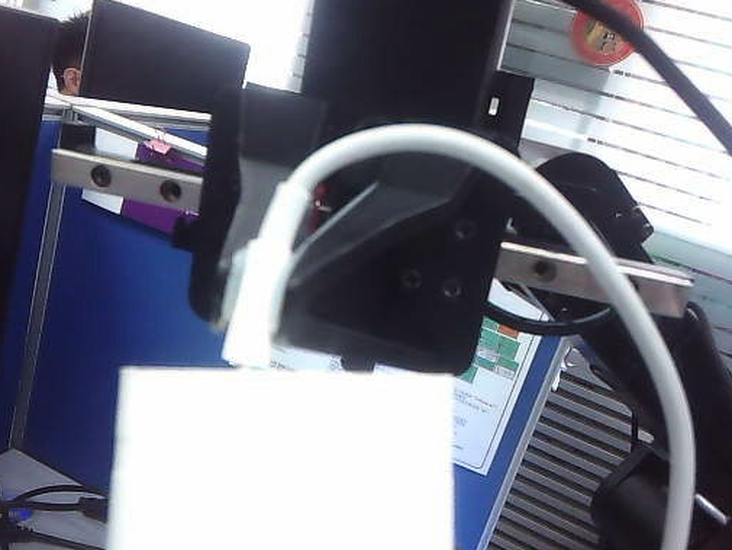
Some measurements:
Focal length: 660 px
Who's closer to the camera, the spot at pixel (115,386) or the spot at pixel (252,466)? Answer: the spot at pixel (252,466)
Is the spot at pixel (410,492) farther from the camera than the spot at pixel (281,60)? True or false? Answer: false
How far into the scene is the spot at pixel (419,466), counting from the camera? Answer: 3.9 in
For the spot at pixel (139,544) and the spot at pixel (164,224), which is farther from the camera? Answer: the spot at pixel (164,224)
Could you tell me how far apart the spot at pixel (164,224) and the spot at pixel (139,544) really are? Answer: 27.0 in
how far is the spot at pixel (419,466) from the spot at pixel (115,386) in real life Answer: 31.0 in
How distant is the spot at pixel (252,466) from the spot at pixel (281,60)? Answer: 77.6 in
